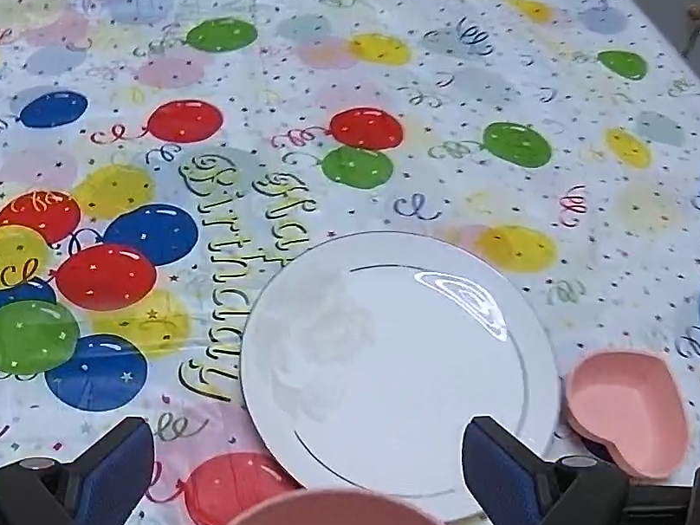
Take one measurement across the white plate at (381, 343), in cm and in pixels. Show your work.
True size: about 16.2 cm
Opposite edges: (245, 332), (558, 408)
Size in pixels = sqrt((558 - 245)^2 + (408 - 332)^2) = 322 px
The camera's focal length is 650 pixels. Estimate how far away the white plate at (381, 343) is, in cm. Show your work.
Distance = focal length * true size / size in pixels = 650 * 16.2 / 322 = 32.7 cm
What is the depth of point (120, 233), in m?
0.348
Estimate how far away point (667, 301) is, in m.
0.355
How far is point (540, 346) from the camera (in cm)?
32.7
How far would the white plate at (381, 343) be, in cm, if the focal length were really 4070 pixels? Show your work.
Distance = focal length * true size / size in pixels = 4070 * 16.2 / 322 = 204.8 cm
